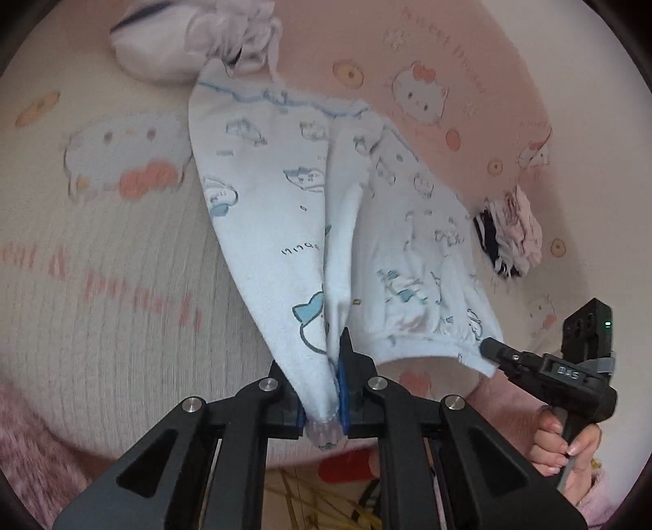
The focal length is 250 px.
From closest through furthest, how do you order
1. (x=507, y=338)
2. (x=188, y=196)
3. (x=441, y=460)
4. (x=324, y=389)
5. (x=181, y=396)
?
(x=441, y=460), (x=324, y=389), (x=181, y=396), (x=188, y=196), (x=507, y=338)

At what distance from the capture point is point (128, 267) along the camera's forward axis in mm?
124

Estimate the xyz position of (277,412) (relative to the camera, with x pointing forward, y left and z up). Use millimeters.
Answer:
(69, 14, -44)

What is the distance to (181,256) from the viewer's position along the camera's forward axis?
0.478 feet

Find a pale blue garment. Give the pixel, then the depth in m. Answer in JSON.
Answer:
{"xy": [285, 196], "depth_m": 0.152}

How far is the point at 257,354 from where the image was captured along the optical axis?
0.15 m

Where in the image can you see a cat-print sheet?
(102, 245)

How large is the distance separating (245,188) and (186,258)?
0.06 m

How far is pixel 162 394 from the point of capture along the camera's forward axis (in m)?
0.11

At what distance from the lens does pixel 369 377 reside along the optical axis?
3.30 inches

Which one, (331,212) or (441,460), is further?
(331,212)

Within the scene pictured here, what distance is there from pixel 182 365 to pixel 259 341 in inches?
2.08

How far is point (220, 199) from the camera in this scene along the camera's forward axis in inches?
5.28

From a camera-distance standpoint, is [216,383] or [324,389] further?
[216,383]

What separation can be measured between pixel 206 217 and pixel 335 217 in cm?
9.1

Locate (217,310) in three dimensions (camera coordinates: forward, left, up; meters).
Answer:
(0.149, 0.066, -0.024)

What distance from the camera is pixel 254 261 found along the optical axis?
0.397 ft

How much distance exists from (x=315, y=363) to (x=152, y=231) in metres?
0.14

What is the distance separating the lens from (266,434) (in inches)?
2.51
